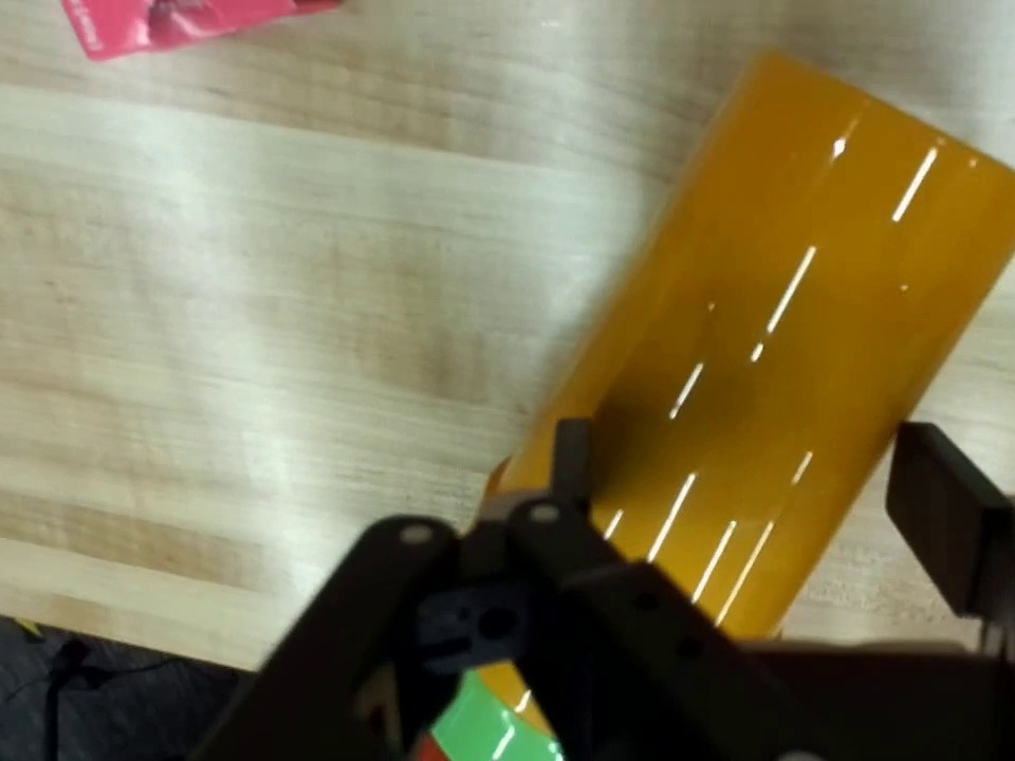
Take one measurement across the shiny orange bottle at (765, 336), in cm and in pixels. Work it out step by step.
Actual size ≈ 6.3 cm
Edges: (639, 258), (900, 420)
Apparent size = √((900 - 639)² + (420 - 258)²) = 307 px
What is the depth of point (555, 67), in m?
0.200
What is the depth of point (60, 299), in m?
0.261
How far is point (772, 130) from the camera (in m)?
0.149
